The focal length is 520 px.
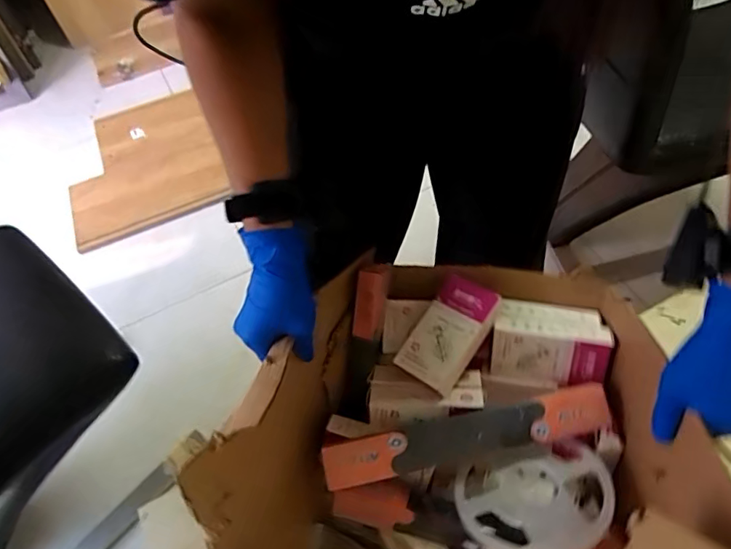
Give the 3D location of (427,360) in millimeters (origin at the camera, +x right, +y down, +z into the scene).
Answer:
(68, 94, 565)

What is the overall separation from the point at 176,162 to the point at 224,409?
2.712 ft

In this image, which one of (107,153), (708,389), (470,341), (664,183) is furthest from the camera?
(107,153)

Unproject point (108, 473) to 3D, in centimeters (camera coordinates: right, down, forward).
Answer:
(-54.2, 42.0, 111.7)

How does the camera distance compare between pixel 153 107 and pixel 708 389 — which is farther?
pixel 153 107

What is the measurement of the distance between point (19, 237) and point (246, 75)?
781mm

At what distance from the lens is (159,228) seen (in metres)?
1.50

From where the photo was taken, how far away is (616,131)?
35.15 inches

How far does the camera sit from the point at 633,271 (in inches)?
48.79

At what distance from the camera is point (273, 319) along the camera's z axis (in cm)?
48.8

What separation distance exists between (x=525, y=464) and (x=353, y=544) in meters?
0.22

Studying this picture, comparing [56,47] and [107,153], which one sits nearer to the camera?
[107,153]

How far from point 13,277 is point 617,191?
124.2 centimetres

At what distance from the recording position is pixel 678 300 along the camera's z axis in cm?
104.3

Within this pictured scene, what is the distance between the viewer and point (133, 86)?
1.97 metres

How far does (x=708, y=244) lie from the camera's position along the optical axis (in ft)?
1.36

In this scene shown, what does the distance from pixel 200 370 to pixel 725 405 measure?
1.10 meters

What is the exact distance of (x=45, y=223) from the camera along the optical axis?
72.57 inches

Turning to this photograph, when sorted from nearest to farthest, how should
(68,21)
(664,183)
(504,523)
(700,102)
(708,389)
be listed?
(708,389) < (504,523) < (700,102) < (664,183) < (68,21)

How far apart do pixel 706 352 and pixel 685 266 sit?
0.07 metres

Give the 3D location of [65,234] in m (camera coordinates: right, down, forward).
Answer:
(-1.034, -0.139, 1.836)

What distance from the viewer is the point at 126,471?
3.670 ft

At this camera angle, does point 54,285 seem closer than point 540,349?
No
